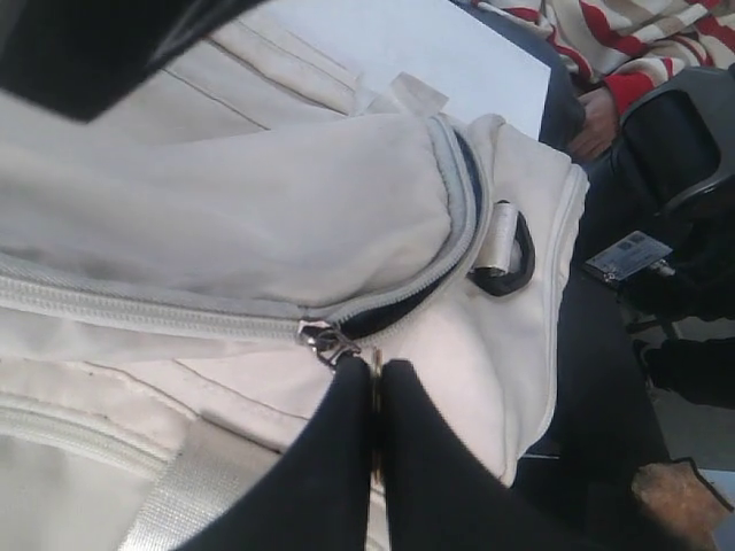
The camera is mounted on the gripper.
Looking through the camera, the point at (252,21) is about 53.4 cm away.
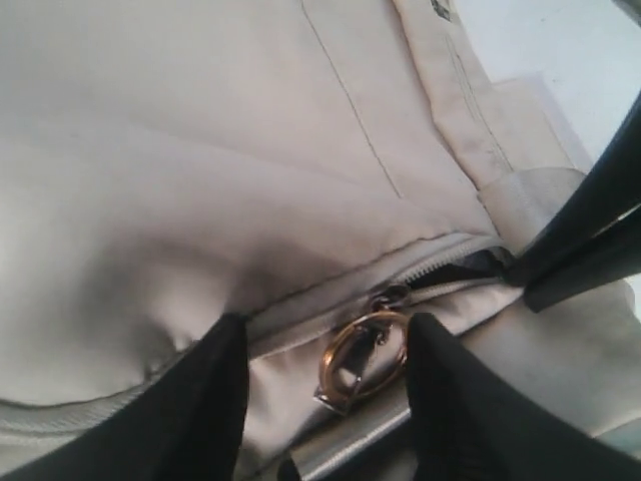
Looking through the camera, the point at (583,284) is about 13.8 cm away.
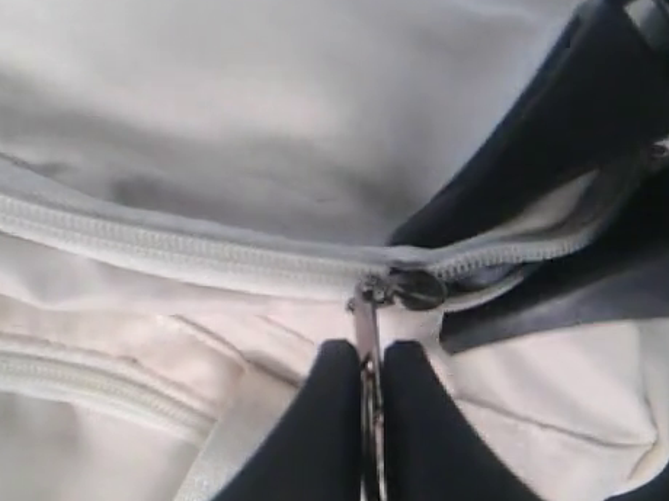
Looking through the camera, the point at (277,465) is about 8.1 cm away.
